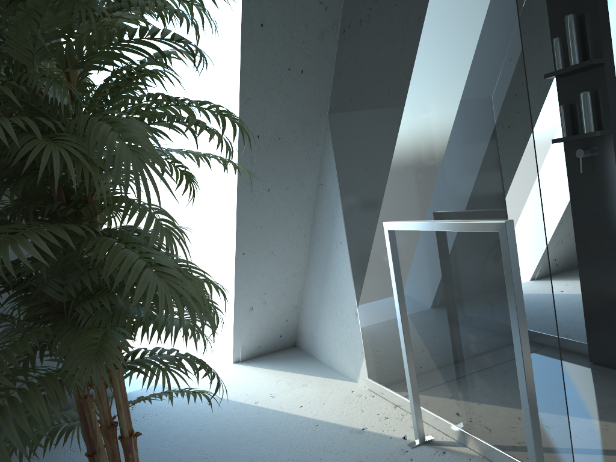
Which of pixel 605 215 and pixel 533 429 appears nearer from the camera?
pixel 533 429

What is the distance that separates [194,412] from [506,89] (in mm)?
2122

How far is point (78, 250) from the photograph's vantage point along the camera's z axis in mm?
1254

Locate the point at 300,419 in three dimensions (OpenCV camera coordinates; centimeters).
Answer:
(-3, 86, 243)

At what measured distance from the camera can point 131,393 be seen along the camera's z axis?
315 cm

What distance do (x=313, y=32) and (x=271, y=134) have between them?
491 millimetres

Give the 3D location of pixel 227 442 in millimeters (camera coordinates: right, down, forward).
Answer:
(-348, 917, 2313)

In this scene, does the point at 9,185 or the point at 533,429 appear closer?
the point at 9,185

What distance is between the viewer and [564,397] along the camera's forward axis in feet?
4.91

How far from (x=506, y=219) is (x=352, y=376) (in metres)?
1.62

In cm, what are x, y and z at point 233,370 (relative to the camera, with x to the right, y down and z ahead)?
(-46, 86, 328)

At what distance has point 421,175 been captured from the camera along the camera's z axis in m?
1.93

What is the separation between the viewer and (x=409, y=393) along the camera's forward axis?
203 centimetres

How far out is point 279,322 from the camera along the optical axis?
336cm

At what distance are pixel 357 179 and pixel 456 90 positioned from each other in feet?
2.52

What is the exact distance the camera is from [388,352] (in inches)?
94.5

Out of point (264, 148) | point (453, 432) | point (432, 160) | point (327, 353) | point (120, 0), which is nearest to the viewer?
point (120, 0)

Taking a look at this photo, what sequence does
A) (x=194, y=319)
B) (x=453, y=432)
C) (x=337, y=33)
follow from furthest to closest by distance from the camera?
(x=337, y=33) → (x=453, y=432) → (x=194, y=319)

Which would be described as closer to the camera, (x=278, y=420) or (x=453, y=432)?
(x=453, y=432)

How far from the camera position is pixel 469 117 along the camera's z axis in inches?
65.0

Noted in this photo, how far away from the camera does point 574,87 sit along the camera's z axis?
237 centimetres

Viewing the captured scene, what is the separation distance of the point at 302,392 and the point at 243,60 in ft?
5.40

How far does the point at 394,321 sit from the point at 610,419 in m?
0.88
